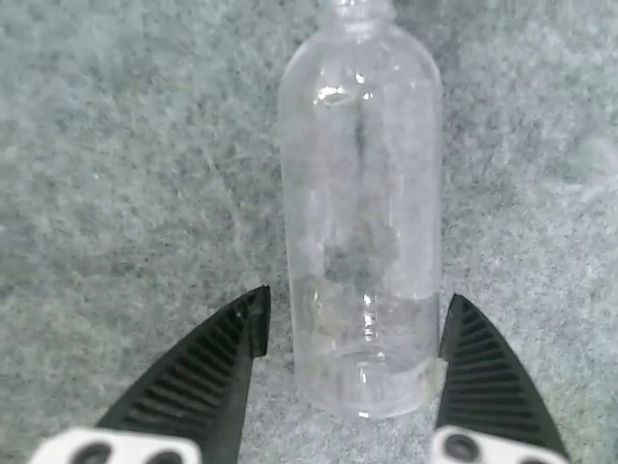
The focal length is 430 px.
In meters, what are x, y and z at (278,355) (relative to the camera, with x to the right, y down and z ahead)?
(-0.013, 0.041, 0.146)

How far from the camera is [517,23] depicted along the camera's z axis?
0.478ft

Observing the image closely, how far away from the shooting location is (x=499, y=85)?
0.486ft

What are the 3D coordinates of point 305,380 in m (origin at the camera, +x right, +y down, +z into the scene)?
(-0.004, 0.046, 0.135)

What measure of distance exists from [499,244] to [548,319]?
1.56 inches

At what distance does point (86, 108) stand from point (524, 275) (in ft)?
0.513

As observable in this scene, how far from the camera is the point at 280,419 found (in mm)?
152

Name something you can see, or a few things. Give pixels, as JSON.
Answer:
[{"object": "clear bottle", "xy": [362, 214]}]

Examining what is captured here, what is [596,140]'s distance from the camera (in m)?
0.161

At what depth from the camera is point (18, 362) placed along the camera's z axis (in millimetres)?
127

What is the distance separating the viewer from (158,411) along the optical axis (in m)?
0.085

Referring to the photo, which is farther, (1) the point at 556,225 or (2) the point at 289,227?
(1) the point at 556,225

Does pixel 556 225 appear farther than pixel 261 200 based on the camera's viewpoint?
Yes

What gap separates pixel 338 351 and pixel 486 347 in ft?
0.148

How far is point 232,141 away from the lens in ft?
0.432

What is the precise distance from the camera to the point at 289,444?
0.506 feet

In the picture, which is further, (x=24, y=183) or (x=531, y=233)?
(x=531, y=233)

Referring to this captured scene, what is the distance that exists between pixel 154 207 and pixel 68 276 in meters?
0.031
